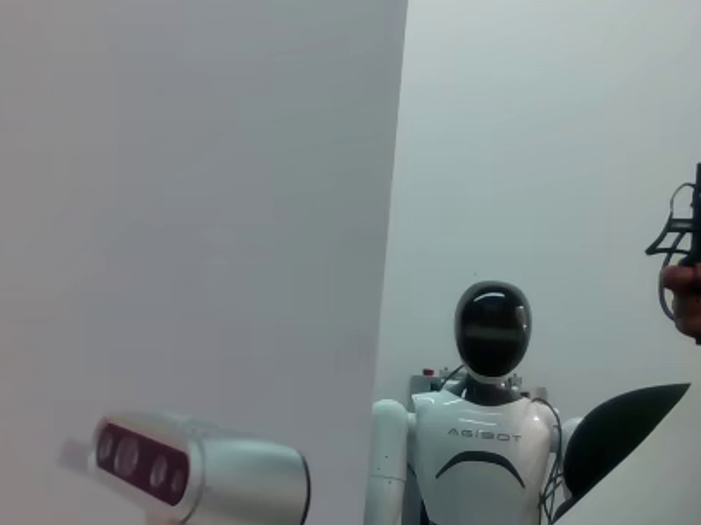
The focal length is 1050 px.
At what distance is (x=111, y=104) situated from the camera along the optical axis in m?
0.769

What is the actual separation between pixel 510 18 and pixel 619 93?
0.375 metres

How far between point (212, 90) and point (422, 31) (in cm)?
239.2

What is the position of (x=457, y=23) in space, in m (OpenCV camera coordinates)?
(0.304, -0.690, 3.098)

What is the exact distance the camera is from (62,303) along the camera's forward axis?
73.8 centimetres

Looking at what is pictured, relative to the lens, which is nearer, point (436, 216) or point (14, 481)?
point (14, 481)

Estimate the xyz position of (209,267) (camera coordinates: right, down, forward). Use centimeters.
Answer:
(-10.1, 0.4, 74.5)

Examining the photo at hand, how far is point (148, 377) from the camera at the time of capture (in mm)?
728

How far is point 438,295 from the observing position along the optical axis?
2883mm

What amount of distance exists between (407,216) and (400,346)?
373 millimetres

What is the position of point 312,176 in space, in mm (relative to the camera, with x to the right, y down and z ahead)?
(-27, -63, 762)

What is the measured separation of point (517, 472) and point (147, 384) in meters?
1.589

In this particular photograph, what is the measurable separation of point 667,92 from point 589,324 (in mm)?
699

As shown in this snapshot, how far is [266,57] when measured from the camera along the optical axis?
0.779 metres

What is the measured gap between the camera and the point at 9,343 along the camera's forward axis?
732 mm

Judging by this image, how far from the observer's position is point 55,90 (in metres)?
0.771

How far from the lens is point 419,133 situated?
2.989m

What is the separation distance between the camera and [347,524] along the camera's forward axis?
28.04 inches

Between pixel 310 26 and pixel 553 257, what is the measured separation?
7.399 ft

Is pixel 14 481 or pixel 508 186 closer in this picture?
pixel 14 481

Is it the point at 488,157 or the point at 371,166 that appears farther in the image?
the point at 488,157
